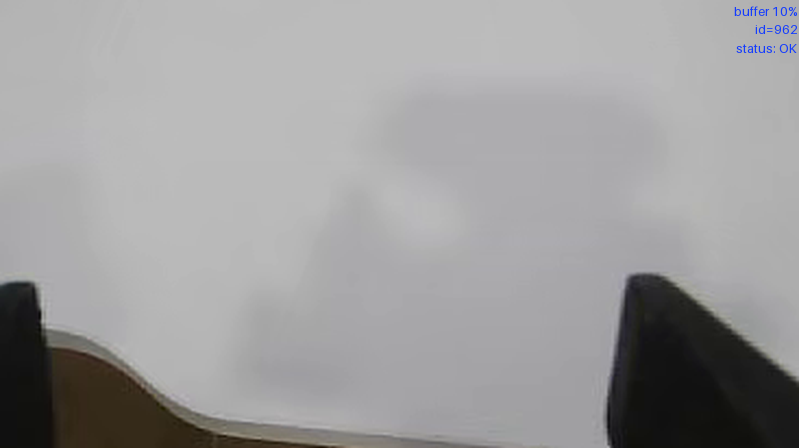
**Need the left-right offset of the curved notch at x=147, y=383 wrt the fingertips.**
Left: 5.6 centimeters.

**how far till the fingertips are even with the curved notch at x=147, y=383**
19.1 centimeters.

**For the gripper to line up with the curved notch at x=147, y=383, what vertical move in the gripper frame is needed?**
Down: 15.2 centimeters.

